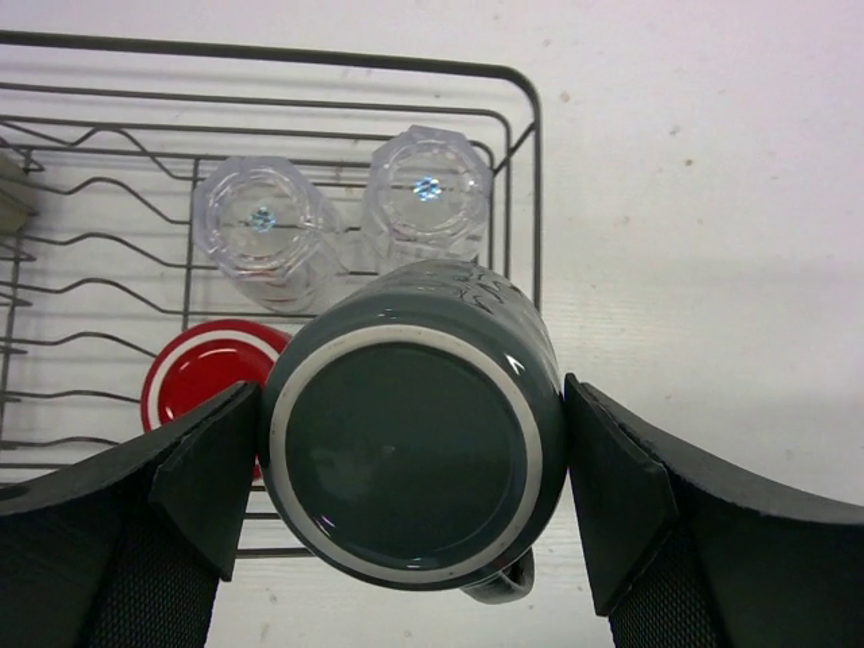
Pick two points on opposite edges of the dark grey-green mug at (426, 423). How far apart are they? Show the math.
Real size ≈ 7.5 cm
Opposite edges: (264, 400), (564, 444)
Size in pixels = √((564 − 264)² + (444 − 400)²) = 303 px
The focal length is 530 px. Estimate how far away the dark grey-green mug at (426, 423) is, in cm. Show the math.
Depth = focal length × real size ÷ size in pixels = 530 × 7.5 ÷ 303 = 13.1 cm
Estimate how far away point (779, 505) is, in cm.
6.1
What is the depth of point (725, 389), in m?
0.39
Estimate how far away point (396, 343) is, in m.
0.12
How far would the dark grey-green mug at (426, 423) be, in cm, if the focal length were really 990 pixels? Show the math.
Depth = focal length × real size ÷ size in pixels = 990 × 7.5 ÷ 303 = 24.5 cm
